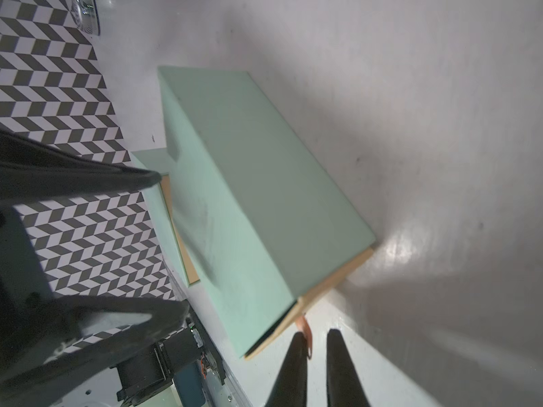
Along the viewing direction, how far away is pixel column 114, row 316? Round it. 0.11 m.
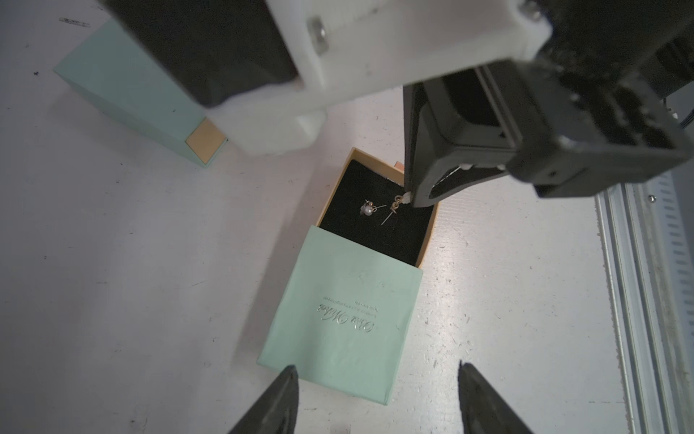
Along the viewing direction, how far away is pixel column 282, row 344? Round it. 0.15 m.
